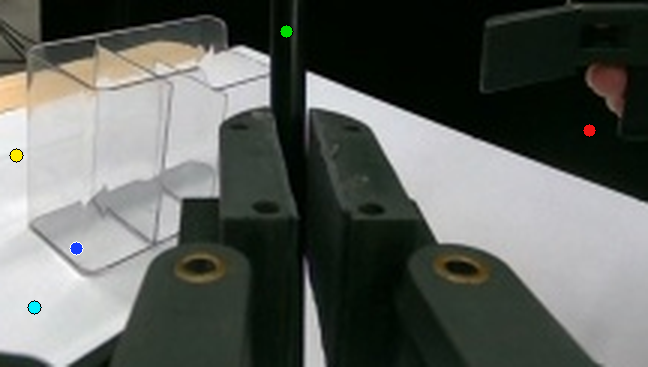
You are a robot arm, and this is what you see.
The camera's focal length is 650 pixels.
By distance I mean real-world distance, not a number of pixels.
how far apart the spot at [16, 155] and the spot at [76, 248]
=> around 0.119 m
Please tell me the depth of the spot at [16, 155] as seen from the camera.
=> around 0.396 m
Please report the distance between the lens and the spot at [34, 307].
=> around 0.290 m
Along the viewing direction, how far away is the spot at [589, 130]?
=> around 1.013 m
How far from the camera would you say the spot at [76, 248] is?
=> around 0.317 m
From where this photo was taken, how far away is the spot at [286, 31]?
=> around 0.096 m
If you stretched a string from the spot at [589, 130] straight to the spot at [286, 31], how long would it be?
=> around 0.998 m
